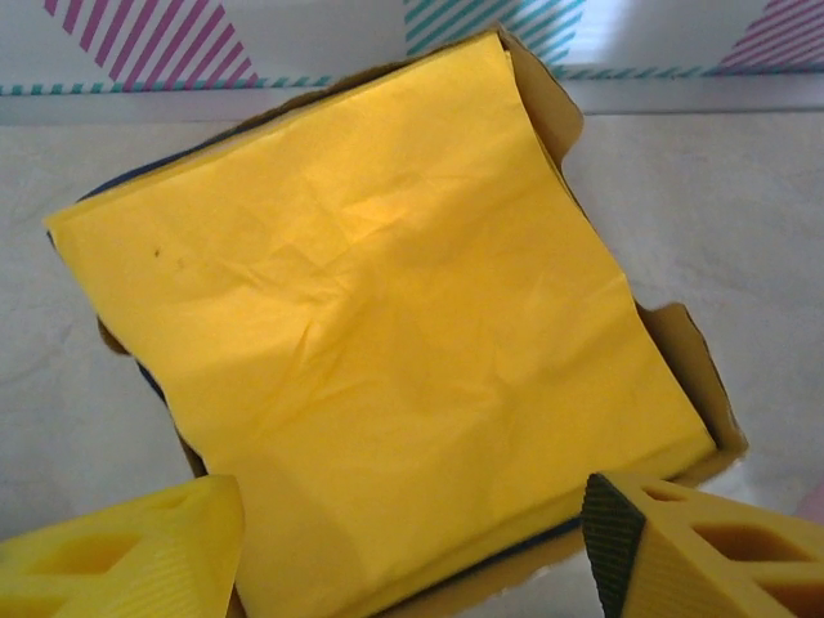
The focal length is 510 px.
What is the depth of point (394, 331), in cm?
21.9
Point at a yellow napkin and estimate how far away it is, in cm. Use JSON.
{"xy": [376, 309], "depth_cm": 22.1}
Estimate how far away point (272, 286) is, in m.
0.210
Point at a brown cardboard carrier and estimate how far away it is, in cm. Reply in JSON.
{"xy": [556, 119], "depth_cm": 22.6}
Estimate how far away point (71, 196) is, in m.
0.279
